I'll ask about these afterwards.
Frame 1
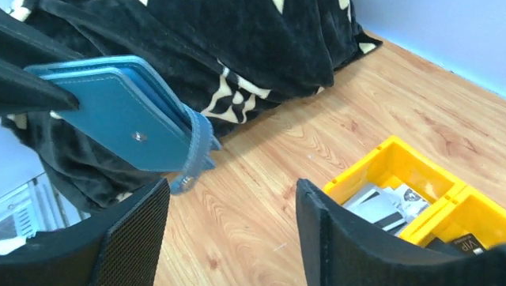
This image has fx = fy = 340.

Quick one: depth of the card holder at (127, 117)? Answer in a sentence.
The depth is 0.177 m.
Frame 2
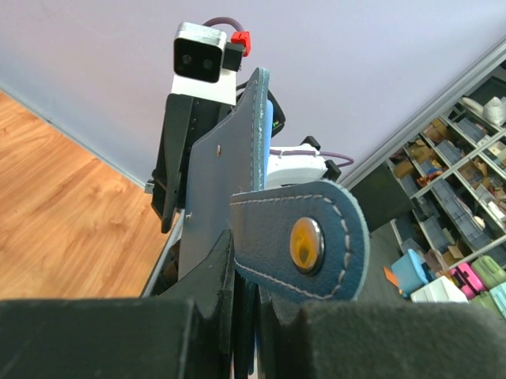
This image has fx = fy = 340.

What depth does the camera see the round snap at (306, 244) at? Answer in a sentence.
That's 0.061 m.
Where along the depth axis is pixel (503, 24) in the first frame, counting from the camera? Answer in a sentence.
The camera is 0.570 m from pixel (503, 24) in the first frame.
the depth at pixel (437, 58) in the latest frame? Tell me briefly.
About 0.759 m.
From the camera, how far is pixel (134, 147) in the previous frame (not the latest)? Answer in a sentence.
I'd say 0.204 m.
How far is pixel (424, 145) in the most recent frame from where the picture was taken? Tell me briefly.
Somewhere near 6.153 m.
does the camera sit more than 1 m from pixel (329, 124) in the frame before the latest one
no
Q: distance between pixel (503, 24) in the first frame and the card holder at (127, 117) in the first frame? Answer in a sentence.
I'd say 0.650 m.
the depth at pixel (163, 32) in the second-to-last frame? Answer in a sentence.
It's about 0.478 m away.
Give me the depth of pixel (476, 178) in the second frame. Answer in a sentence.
I'd estimate 4.851 m.
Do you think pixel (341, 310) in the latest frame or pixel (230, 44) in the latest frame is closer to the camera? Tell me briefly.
Should be pixel (341, 310) in the latest frame.
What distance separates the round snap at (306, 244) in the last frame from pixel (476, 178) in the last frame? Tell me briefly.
Around 5.746 m, point to point.
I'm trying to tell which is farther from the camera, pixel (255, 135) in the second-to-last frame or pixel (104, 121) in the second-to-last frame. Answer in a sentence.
Pixel (255, 135) in the second-to-last frame sits farther back.
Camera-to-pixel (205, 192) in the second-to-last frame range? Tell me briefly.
0.597 m, roughly.
